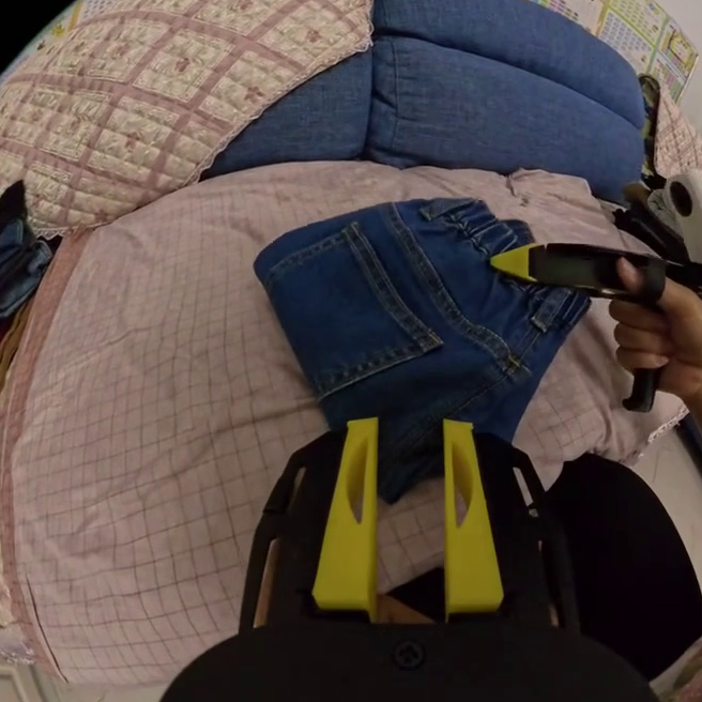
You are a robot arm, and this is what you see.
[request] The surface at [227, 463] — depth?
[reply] around 30.7 cm
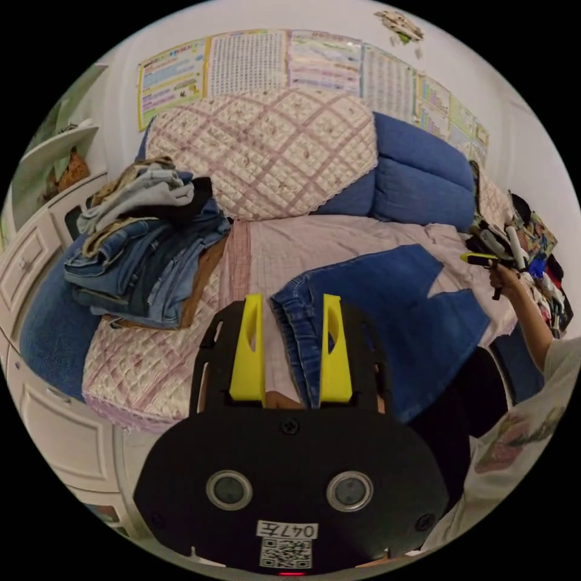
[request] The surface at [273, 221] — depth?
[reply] around 93.7 cm
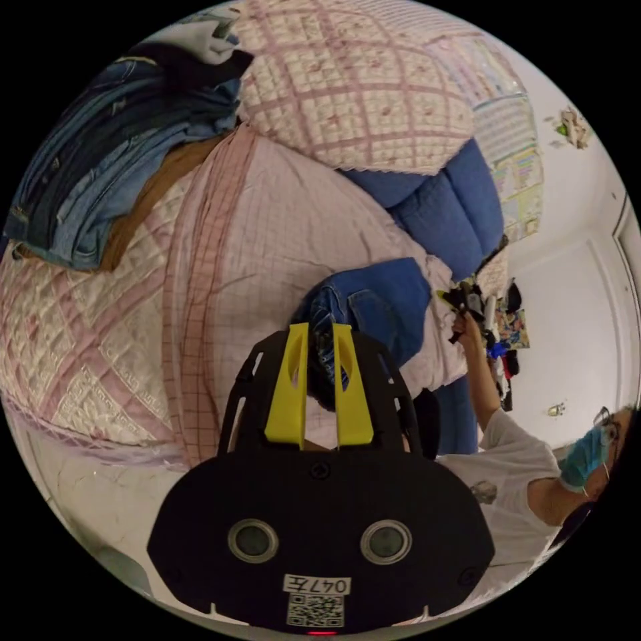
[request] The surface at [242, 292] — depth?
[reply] around 33.2 cm
